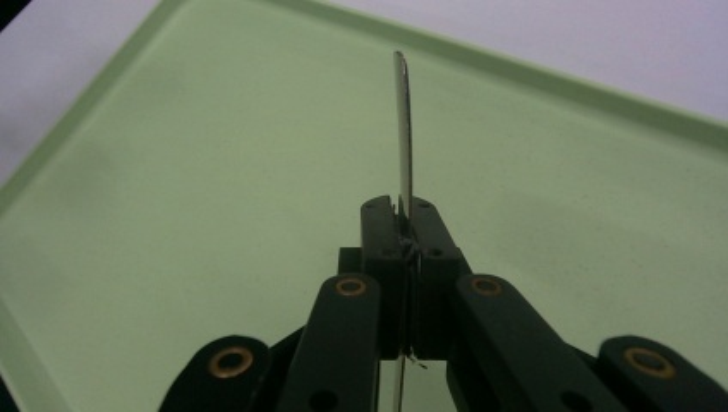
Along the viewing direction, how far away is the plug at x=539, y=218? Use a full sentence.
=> I can't see the plug here.
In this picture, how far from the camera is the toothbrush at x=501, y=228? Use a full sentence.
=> I can't find the toothbrush in this picture.
